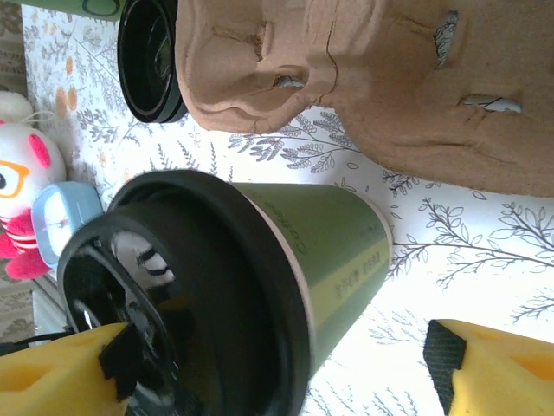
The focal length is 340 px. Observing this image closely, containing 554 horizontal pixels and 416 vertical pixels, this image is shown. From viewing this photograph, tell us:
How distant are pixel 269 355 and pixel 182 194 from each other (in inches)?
1.93

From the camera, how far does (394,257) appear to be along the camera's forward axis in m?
0.169

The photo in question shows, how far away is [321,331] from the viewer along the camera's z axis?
9.4 centimetres

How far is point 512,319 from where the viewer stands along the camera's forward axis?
13.9 cm

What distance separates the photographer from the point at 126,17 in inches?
9.58

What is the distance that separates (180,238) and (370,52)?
96 millimetres

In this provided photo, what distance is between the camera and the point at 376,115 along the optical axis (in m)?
0.128

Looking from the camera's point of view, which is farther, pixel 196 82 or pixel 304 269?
pixel 196 82

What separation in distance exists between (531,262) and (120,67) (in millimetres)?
290

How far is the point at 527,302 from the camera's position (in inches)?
5.30

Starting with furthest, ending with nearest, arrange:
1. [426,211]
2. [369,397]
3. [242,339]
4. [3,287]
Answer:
[3,287] → [369,397] → [426,211] → [242,339]

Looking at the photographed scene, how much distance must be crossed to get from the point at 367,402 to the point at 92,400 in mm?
163

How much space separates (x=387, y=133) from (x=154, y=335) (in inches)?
3.94

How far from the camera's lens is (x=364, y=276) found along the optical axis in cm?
12.9

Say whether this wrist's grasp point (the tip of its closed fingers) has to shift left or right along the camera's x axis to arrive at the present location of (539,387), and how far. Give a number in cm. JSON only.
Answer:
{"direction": "right", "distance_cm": 4.5}

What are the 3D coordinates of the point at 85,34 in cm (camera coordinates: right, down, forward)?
(-21.5, -19.2, 37.0)

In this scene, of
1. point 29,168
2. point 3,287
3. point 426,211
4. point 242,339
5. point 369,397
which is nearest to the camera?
point 242,339

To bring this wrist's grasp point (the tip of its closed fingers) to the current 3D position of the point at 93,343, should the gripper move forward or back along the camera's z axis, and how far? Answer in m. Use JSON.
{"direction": "back", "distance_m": 0.017}

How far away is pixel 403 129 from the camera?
12.4 centimetres

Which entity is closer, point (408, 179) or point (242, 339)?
point (242, 339)

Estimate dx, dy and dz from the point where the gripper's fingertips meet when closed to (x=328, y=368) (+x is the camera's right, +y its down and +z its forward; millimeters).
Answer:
(28, 62, 110)

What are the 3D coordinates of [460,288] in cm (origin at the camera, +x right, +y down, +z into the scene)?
(8.1, 3.6, 15.0)

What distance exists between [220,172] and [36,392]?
19.8 cm

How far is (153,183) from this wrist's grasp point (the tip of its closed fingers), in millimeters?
58

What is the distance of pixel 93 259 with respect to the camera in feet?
0.323

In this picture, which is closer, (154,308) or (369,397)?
(154,308)

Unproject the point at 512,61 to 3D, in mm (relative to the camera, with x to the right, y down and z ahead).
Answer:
(89, -56, 128)
